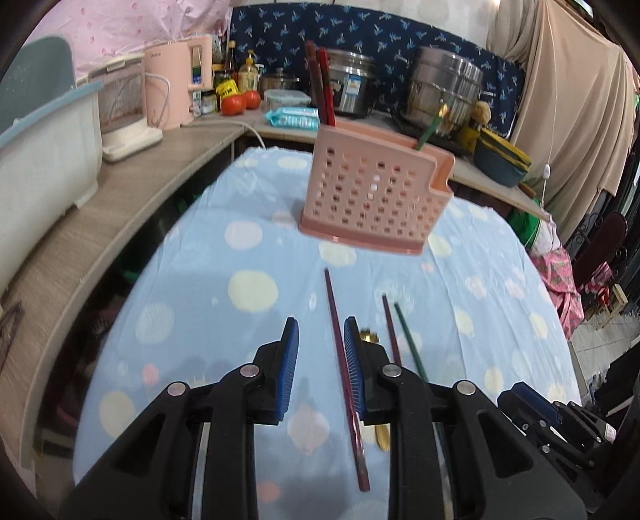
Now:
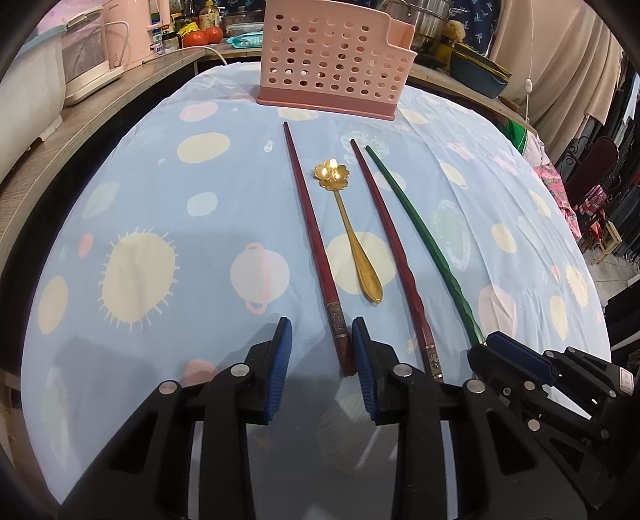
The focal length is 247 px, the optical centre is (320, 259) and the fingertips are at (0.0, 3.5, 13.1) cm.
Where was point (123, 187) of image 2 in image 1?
[179, 321]
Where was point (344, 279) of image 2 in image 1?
[366, 435]
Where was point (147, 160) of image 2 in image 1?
[199, 293]
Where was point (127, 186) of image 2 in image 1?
[183, 321]
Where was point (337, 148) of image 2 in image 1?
[370, 305]
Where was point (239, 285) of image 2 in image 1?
[294, 436]
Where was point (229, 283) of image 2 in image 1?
[287, 435]
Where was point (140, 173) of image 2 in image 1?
[195, 309]
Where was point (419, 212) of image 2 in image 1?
[428, 373]
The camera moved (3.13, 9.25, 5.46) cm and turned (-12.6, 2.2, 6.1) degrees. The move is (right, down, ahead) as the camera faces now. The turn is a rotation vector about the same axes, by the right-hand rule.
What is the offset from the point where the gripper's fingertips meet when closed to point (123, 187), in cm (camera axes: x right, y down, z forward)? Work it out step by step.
Match in image 1: (179, 321)
Lens distortion: too large to triangulate
Depth by eye: about 15.9 cm
Right of the camera: about -17.4 cm
Down from the camera: about -6.3 cm
Offset = (right, down, depth) - fingertips = (-17.4, -6.3, 15.9) - (0.0, 3.5, 13.1) = (-17.4, -9.8, 2.8) cm
Between the fingers? no
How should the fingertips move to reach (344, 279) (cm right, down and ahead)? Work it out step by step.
Match in image 1: (366, 435)
Lens distortion: too large to triangulate
Depth by eye: about 14.4 cm
Right of the camera = (x - centre x) * depth / focal length = (344 - 320) * 14.4 / 247 = 1.4 cm
Down from the camera = (y - centre y) * depth / focal length = (279 - 259) * 14.4 / 247 = 1.2 cm
Offset = (right, down, depth) - fingertips = (1.4, 1.2, 14.4) - (0.0, 3.5, 13.1) = (1.4, -2.3, 1.3) cm
Between the fingers? no
